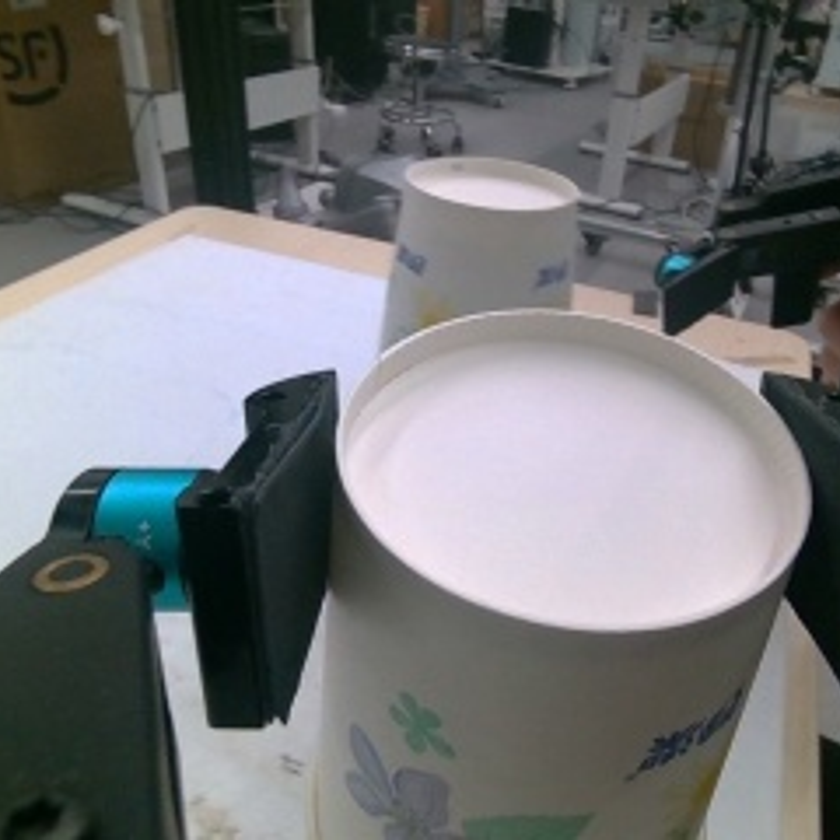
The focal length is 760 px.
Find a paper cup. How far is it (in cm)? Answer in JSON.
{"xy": [575, 505], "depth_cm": 8.3}
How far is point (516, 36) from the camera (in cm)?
438.4
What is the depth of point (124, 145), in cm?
244.4
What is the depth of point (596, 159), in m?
3.177
